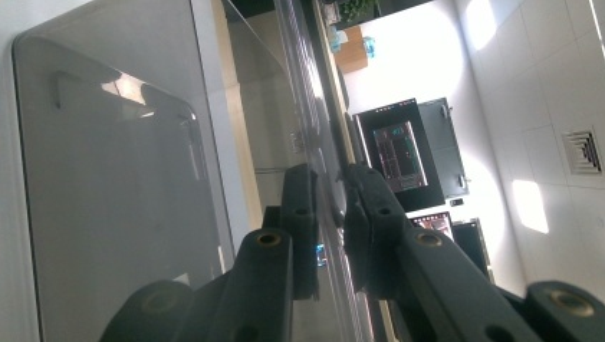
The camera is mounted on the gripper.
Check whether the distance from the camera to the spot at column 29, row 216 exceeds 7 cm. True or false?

True.

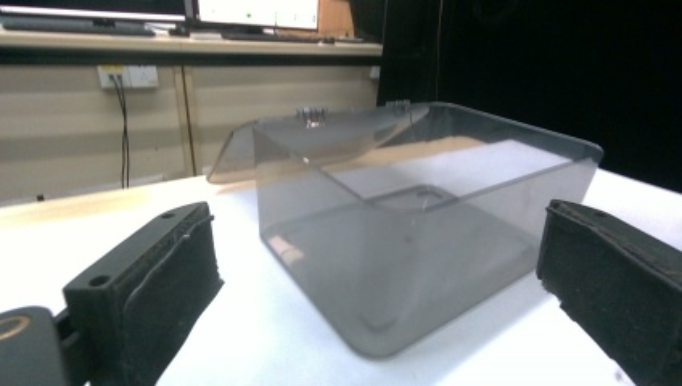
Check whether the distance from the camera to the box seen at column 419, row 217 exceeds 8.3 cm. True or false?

True.

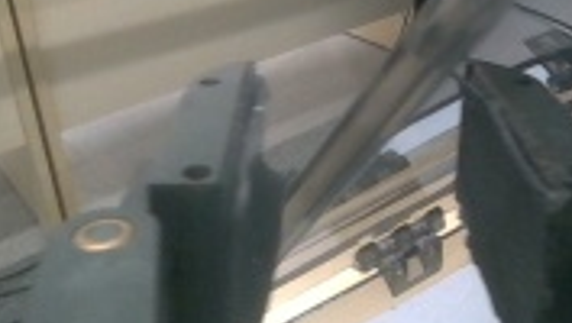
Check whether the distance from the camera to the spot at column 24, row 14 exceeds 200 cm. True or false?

False.

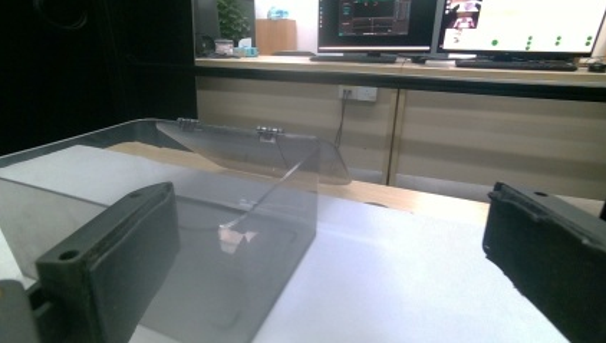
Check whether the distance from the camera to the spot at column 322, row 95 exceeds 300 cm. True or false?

False.

